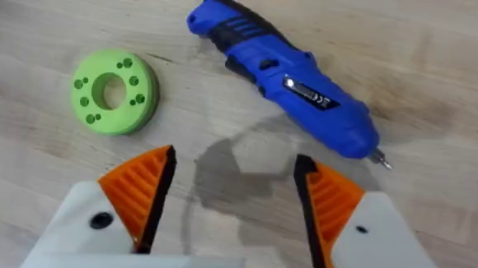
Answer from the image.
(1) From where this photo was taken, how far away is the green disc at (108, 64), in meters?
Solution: It's about 0.303 meters away.
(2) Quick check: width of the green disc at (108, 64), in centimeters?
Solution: Best guess: 8.9 centimeters.
